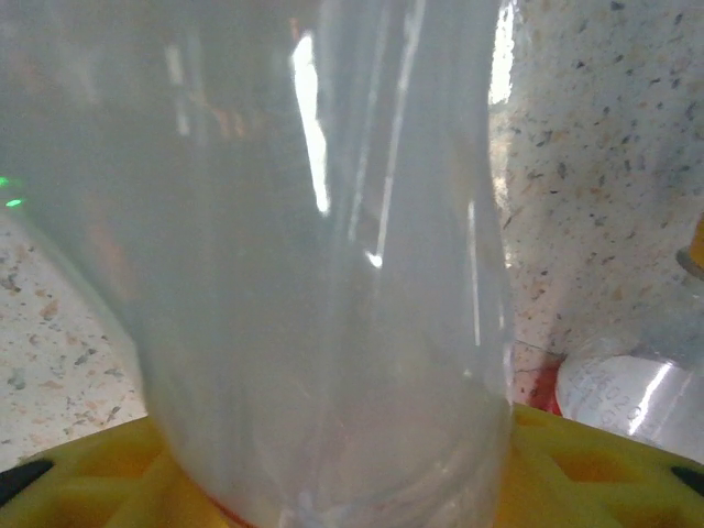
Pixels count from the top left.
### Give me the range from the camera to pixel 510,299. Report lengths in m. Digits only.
0.116

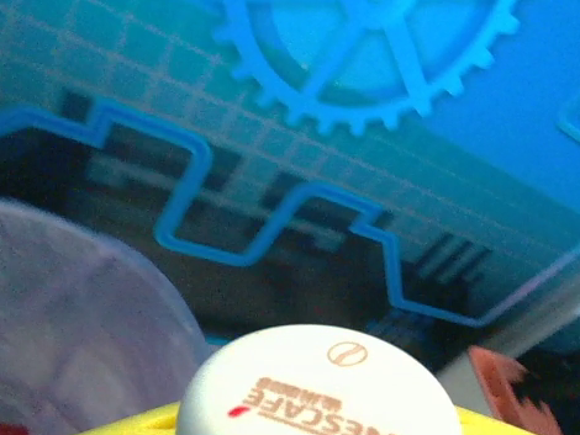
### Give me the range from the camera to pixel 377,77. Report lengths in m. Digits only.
0.465

